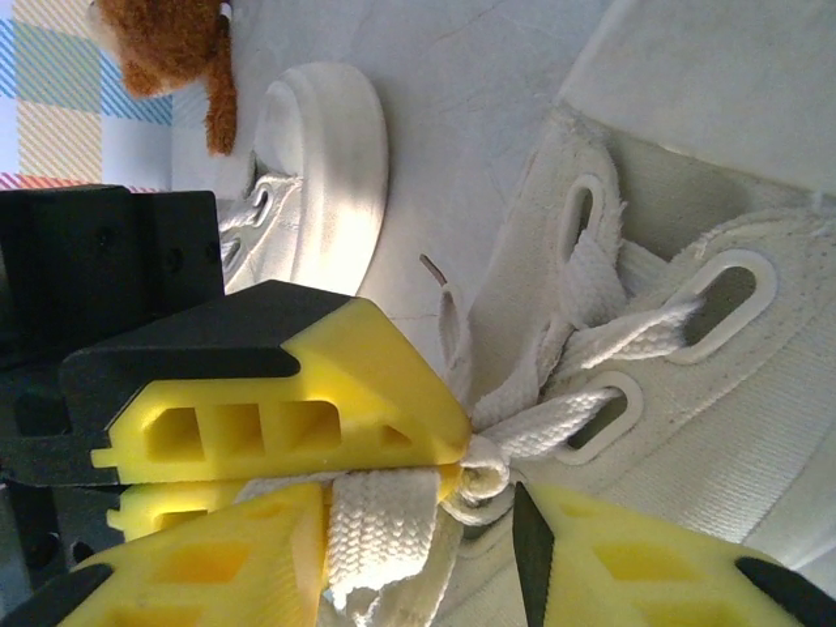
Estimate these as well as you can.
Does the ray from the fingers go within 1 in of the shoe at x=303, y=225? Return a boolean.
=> false
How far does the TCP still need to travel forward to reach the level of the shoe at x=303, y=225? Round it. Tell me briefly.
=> Approx. 7 in.
